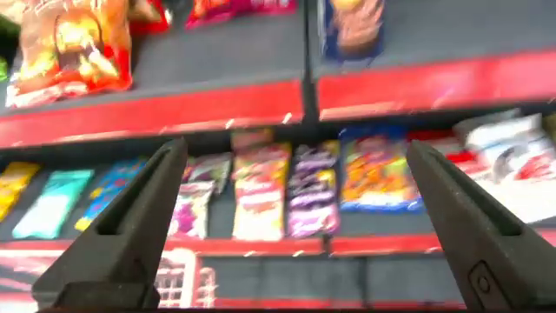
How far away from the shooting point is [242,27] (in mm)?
398

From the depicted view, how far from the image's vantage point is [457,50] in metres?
0.277

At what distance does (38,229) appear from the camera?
0.759 metres

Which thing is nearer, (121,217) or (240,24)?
(121,217)

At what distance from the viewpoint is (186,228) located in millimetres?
657

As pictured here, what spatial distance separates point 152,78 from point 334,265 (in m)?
0.594

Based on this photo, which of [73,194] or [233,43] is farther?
[73,194]

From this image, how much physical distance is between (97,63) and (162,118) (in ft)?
0.346

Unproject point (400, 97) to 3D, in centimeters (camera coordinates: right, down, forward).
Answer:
(12.8, -6.6, 29.1)

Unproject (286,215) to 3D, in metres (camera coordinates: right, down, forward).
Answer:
(0.023, 0.118, 0.638)

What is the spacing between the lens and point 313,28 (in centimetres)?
35.9

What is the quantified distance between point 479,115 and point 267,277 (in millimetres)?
664

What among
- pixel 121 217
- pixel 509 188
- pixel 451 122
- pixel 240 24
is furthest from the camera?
pixel 451 122

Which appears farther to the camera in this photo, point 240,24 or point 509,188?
point 509,188

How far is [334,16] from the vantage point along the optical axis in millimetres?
265

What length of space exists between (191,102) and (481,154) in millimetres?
618

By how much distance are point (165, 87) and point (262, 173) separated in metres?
0.378

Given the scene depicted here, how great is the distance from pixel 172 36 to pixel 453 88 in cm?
37.5

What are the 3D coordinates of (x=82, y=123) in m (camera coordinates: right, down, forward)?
(-0.246, -0.049, 0.364)

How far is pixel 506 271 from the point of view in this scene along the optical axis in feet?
0.231

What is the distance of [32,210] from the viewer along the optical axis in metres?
0.802

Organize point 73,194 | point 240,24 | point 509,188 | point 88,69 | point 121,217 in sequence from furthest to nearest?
1. point 73,194
2. point 509,188
3. point 240,24
4. point 88,69
5. point 121,217

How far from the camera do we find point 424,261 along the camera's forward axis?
700mm
